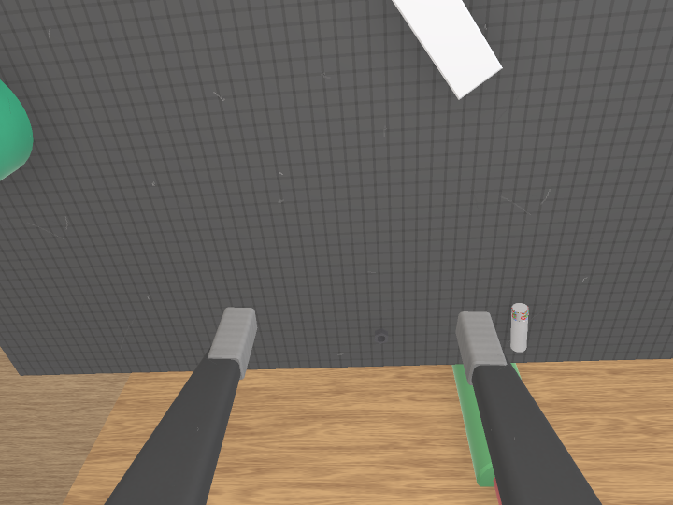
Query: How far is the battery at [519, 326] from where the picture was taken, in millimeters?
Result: The depth is 424 mm.
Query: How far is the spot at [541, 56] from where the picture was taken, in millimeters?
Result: The depth is 309 mm.
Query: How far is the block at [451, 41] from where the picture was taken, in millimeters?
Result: The depth is 285 mm.
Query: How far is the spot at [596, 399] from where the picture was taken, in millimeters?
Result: The depth is 647 mm.
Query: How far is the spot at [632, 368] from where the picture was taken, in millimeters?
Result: The depth is 686 mm.
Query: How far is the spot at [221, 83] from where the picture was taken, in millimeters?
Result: The depth is 327 mm.
